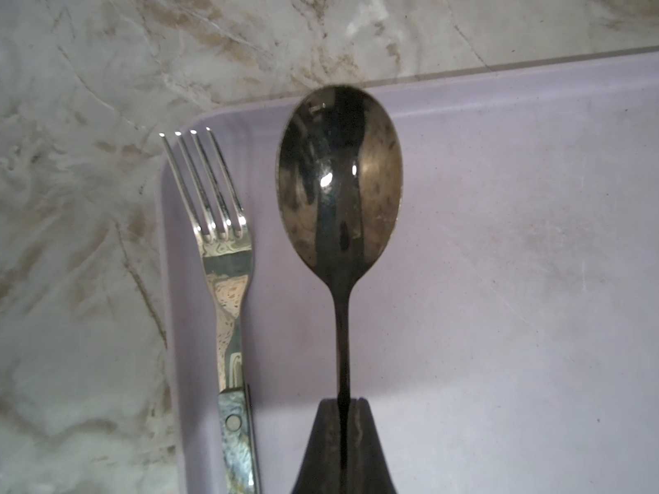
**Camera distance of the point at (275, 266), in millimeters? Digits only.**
129

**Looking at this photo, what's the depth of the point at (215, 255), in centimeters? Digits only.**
13.0

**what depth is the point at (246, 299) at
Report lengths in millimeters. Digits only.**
129

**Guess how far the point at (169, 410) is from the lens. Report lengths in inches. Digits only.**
5.1

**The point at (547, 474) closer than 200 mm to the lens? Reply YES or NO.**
YES.

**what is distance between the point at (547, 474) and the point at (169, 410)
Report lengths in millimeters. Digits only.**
174

